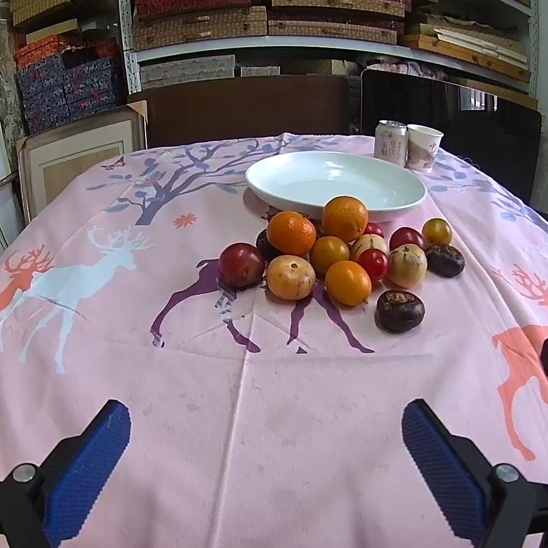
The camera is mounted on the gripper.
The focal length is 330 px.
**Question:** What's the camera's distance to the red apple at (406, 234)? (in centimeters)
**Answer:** Approximately 31.2 centimeters.

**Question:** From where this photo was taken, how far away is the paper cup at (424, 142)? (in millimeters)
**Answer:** Approximately 510 millimeters.

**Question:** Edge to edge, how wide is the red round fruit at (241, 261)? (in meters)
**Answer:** Approximately 0.041 meters.

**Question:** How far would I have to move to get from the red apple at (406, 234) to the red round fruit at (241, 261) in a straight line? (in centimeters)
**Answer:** Approximately 17.0 centimeters.

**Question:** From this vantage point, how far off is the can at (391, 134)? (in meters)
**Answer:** Approximately 0.516 meters.

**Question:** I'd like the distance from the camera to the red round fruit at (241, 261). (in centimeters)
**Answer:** Approximately 28.6 centimeters.

